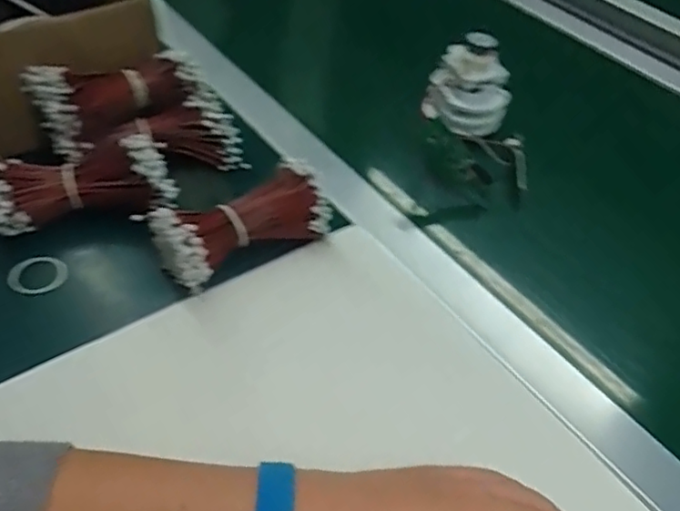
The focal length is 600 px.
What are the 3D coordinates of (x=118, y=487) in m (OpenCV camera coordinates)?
(-0.102, 0.107, 0.275)

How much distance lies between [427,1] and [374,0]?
88 mm

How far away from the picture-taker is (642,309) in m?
0.92

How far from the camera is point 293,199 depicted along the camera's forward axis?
0.43 meters

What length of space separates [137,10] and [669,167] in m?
0.72

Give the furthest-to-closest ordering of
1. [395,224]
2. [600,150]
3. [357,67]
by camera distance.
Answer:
[357,67]
[600,150]
[395,224]

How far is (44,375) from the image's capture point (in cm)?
36.5

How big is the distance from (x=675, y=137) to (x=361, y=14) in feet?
1.77

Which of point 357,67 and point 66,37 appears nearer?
point 66,37

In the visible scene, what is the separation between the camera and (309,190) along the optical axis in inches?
16.92

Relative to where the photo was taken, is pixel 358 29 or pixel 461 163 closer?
pixel 461 163

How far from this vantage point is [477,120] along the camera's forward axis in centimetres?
56.4

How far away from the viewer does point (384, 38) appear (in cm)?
107.6

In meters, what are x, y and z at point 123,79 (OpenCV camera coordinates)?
(-0.168, -0.136, 0.468)

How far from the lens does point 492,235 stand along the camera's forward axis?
0.92 meters

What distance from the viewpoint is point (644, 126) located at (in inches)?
32.39

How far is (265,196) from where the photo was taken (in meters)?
0.43

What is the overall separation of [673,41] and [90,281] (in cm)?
82.2

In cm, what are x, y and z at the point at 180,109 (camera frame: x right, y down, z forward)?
(-12.9, -11.8, 48.8)

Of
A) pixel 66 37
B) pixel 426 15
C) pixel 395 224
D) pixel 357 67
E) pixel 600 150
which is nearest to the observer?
pixel 66 37

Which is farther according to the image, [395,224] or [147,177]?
[395,224]

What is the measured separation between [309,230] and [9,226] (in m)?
0.21

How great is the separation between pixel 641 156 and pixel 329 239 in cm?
59.9
